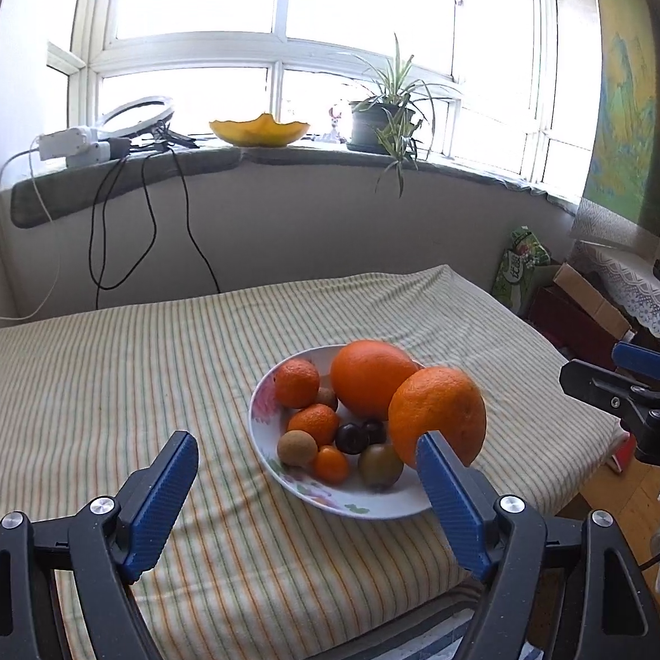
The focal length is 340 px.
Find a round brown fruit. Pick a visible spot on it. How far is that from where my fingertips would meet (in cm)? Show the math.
Where the fingertips would meet: at (307, 431), depth: about 13.1 cm
Round brown fruit: at (296, 447), depth: about 22.0 cm
Forward = object depth - fingertip depth = 22.0 - 13.1 = 8.9 cm
Right of the fingertips: about -0.7 cm
Down from the fingertips: about 3.5 cm
Total distance = sqrt(forward^2 + right^2 + down^2) = sqrt(8.9^2 + (-0.7)^2 + 3.5^2) = 9.6 cm
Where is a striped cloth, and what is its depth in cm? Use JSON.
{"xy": [57, 407], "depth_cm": 27.3}
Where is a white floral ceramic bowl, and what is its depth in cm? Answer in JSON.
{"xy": [349, 500], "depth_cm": 20.6}
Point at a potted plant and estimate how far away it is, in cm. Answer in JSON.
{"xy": [383, 127], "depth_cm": 52.8}
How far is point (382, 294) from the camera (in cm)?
49.3
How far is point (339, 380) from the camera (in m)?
0.273
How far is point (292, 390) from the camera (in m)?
0.257
